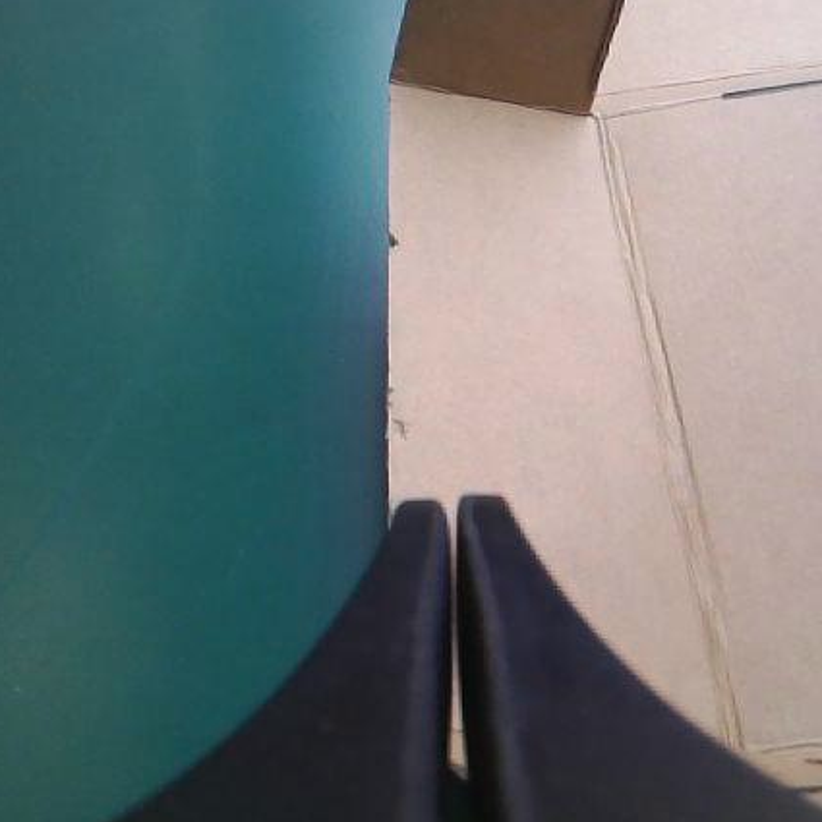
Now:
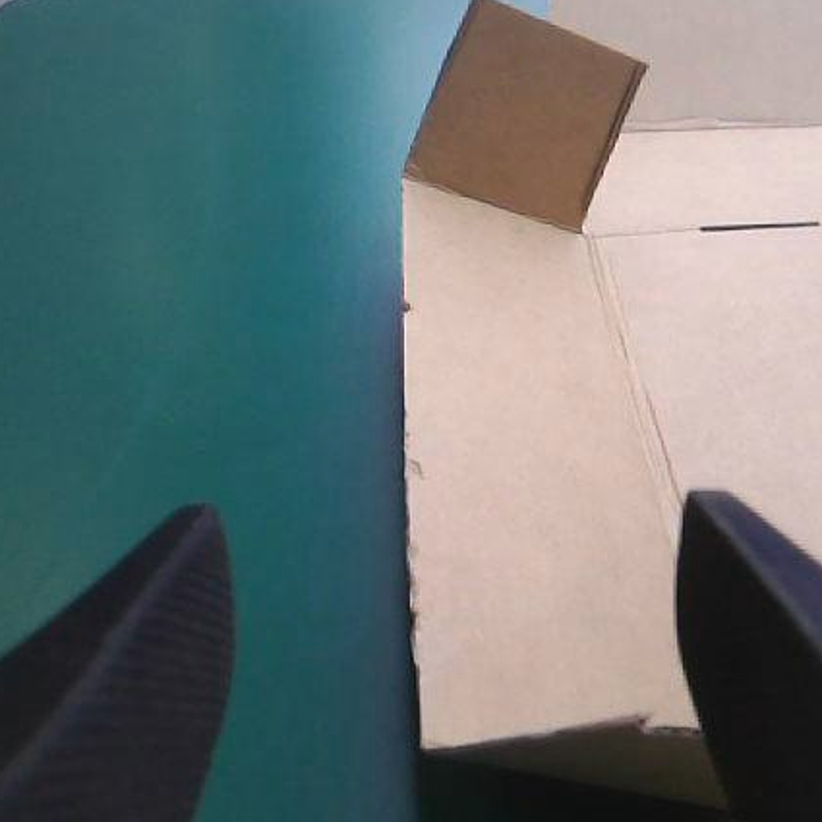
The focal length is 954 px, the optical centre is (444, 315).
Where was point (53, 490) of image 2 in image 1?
[37, 464]
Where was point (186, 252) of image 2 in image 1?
[173, 226]
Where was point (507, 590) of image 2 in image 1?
hidden
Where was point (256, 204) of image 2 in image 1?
[243, 178]
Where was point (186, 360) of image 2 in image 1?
[172, 335]
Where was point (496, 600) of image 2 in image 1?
hidden
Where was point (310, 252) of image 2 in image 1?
[298, 226]
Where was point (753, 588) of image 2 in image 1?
on the gripper
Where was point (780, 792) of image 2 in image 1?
on the gripper
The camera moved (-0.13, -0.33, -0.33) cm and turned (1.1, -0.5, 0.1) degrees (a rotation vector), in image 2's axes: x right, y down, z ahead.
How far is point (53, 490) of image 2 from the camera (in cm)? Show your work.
Match in image 1: (37, 464)
Lens distortion: small
Corrected for the turn = (37, 464) rotated by (-1.1, 0.5, -0.1) degrees = (46, 483)
Parallax in x = 46 - 53 = -7 px, too small to triangulate
Depth ≈ 35.8 cm
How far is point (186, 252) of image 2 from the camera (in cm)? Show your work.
Match in image 1: (173, 226)
Lens distortion: small
Corrected for the turn = (173, 226) rotated by (-1.1, 0.5, -0.1) degrees = (182, 245)
Parallax in y = 245 - 252 = -7 px, too small to triangulate
Depth ≈ 47.1 cm
